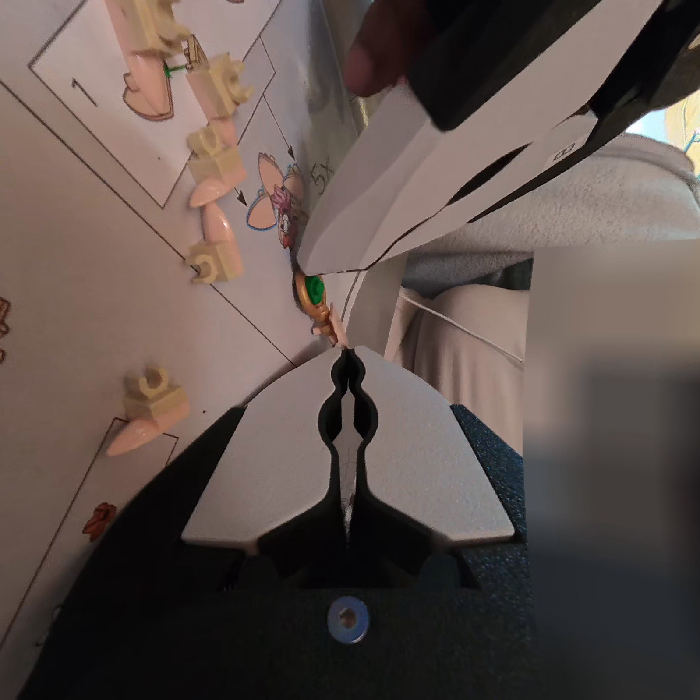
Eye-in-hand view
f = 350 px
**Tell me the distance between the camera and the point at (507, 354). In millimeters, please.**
about 309 millimeters

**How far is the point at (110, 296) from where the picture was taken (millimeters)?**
about 65 millimeters

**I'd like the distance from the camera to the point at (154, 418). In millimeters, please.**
about 66 millimeters

